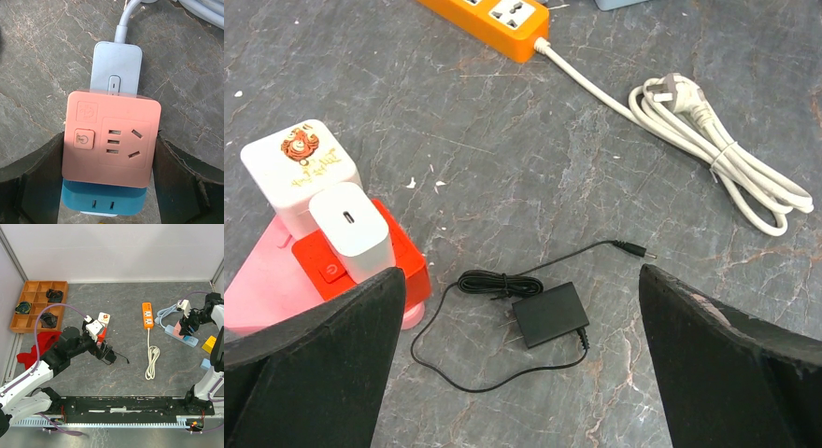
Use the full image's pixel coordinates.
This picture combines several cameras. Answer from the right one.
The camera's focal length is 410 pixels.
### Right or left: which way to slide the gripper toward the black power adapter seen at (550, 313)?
Right.

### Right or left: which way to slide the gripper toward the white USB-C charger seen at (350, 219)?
Left.

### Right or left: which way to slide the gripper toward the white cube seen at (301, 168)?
Left.

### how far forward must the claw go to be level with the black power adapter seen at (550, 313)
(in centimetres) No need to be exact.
6 centimetres.

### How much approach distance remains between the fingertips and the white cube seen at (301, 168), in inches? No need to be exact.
4 inches.

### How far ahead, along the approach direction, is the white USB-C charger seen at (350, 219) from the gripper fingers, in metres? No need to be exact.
0.05 metres.

